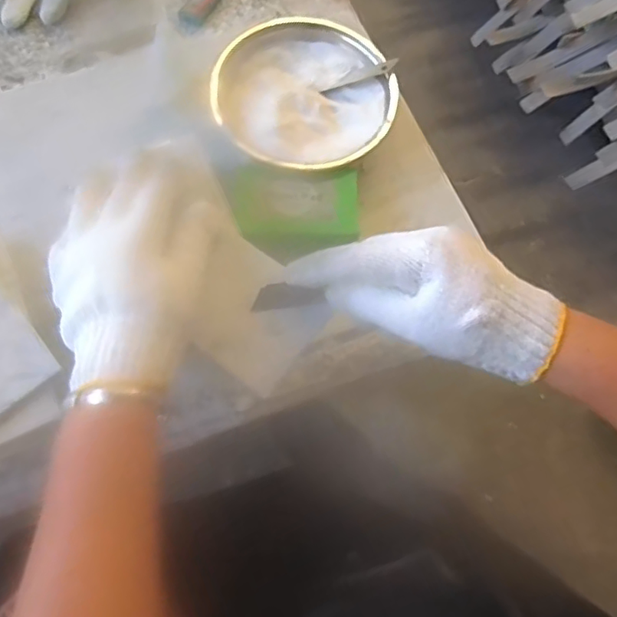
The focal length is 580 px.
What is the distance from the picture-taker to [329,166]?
43.4 cm

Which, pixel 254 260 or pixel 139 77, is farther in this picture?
pixel 139 77

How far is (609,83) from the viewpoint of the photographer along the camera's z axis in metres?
1.352

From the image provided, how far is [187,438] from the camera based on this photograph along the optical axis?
17.06 inches

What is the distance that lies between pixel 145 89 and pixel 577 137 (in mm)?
1242

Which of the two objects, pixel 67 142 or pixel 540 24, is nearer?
pixel 67 142

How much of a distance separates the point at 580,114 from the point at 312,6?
1085 mm

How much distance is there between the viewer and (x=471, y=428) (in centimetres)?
118.1

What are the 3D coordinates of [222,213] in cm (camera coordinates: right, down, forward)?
(-6.0, -6.6, 39.8)

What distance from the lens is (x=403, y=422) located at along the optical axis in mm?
1256

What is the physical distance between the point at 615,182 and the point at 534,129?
25.5cm

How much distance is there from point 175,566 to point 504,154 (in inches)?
51.84

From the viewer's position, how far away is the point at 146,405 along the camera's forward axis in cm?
32.1

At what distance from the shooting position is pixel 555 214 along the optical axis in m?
1.496

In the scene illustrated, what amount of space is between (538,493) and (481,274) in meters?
0.947

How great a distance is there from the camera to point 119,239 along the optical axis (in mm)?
349

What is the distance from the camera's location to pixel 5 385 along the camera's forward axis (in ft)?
1.189

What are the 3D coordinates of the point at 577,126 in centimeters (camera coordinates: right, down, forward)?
(64.3, -43.9, 141.6)

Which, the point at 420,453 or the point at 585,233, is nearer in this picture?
the point at 420,453

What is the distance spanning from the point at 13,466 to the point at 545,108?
4.636 feet

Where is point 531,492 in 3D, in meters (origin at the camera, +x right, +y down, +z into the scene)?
(0.410, 0.336, 1.153)

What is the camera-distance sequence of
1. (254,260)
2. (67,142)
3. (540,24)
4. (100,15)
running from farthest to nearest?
(540,24), (100,15), (67,142), (254,260)

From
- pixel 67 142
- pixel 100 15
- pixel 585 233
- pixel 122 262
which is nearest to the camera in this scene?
pixel 122 262
